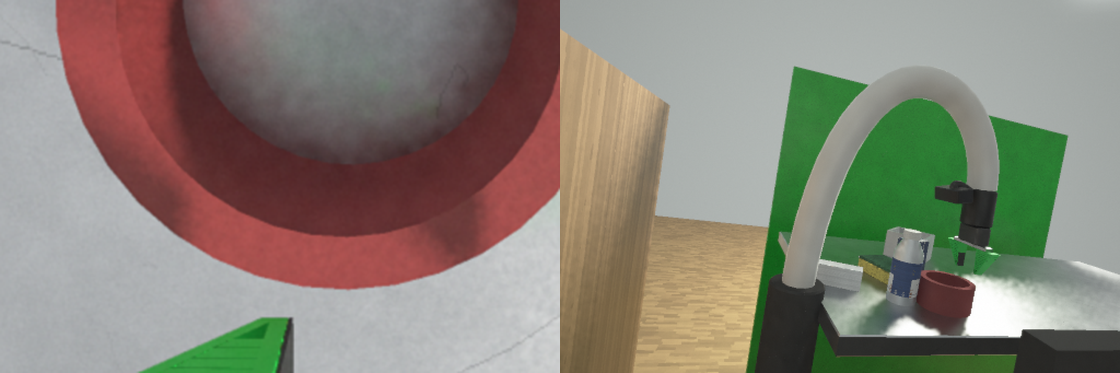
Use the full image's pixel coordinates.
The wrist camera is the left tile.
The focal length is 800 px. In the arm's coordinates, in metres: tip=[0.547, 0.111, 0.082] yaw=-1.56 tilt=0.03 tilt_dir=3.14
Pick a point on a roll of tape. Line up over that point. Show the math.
Roll of tape: at (263, 182)
Spot straight below the gripper: (415, 226)
Offset right in the image ~ -0.033 m
Offset up in the image ~ 0.019 m
Image right, in the arm's axes = (cos(yaw), sin(yaw)) = (cos(-1.56), sin(-1.56)) = (0.011, -1.000)
Image up, in the arm's axes = (-sin(yaw), cos(yaw)) = (1.000, 0.011)
Move = offset right * image right + offset up * image up = -0.033 * (0.011, -1.000) + 0.019 * (1.000, 0.011) = (0.019, 0.033) m
New position = tip + move = (0.547, 0.111) + (0.019, 0.033) = (0.566, 0.144) m
Distance to move = sqrt(0.019**2 + 0.033**2) = 0.038 m
Lined up already (within 0.02 m)? 0.038 >= 0.02, so no
